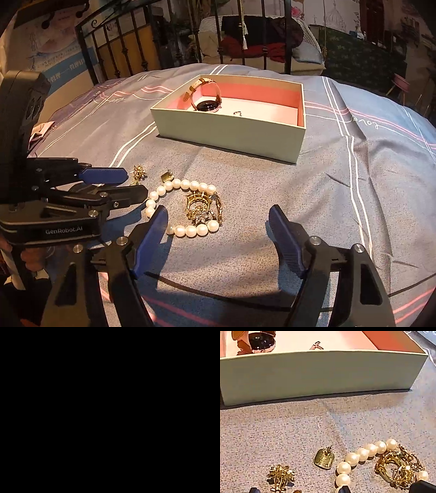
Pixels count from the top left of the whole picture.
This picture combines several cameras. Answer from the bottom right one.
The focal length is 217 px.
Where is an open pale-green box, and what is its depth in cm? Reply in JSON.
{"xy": [319, 375], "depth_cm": 17.4}
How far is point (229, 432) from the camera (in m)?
0.157
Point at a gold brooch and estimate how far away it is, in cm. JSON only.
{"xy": [398, 468], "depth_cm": 15.0}
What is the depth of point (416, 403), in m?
0.200
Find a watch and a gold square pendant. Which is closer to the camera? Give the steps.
Watch: at (261, 341), depth ≈ 22.5 cm
Gold square pendant: at (324, 460), depth ≈ 15.0 cm
Depths: 15.0 < 22.5
Answer: gold square pendant
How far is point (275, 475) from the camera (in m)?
0.135
